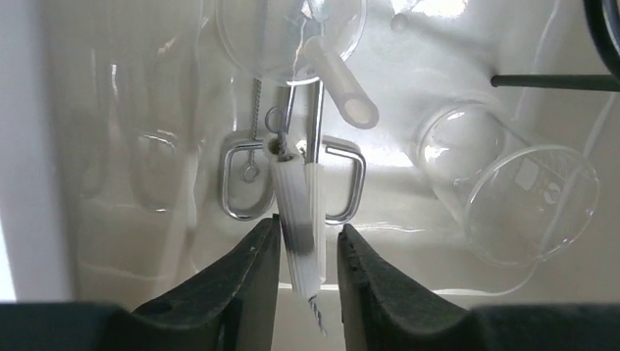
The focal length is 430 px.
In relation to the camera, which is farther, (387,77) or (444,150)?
(444,150)

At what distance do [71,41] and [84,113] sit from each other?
14 millimetres

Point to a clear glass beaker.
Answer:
(517, 186)

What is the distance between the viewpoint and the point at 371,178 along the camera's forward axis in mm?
236

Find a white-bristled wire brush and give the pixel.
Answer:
(297, 202)

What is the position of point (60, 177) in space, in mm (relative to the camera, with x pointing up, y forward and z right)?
(0, 70, -41)

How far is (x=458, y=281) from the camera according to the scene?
0.237 metres

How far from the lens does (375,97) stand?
215 mm

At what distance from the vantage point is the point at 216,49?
0.617ft

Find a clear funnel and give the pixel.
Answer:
(292, 10)

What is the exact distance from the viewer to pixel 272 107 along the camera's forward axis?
0.210 m

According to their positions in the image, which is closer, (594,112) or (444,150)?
(594,112)

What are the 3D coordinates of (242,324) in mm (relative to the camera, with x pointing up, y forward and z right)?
(-26, 74, -12)

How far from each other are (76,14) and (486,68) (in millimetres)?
194

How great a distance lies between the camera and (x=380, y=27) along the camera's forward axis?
0.200m

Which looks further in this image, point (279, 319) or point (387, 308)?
point (279, 319)

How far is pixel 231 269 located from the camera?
9.7cm

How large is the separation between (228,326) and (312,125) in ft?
0.521

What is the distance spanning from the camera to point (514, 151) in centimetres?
23.3

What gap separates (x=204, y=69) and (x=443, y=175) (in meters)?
0.140
